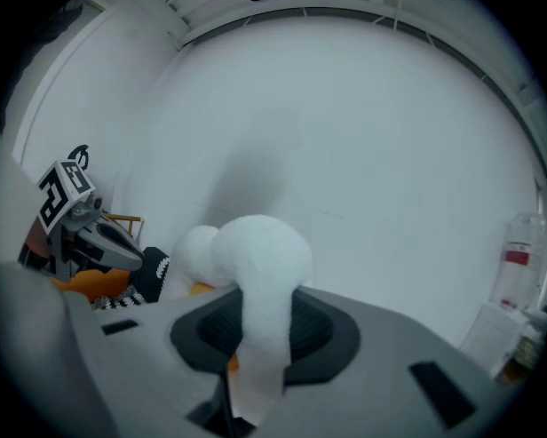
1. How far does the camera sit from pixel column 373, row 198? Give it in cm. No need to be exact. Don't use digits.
thirty-eight centimetres
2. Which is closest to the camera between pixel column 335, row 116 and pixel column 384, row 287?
pixel column 384, row 287
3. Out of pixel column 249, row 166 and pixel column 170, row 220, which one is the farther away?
pixel column 170, row 220
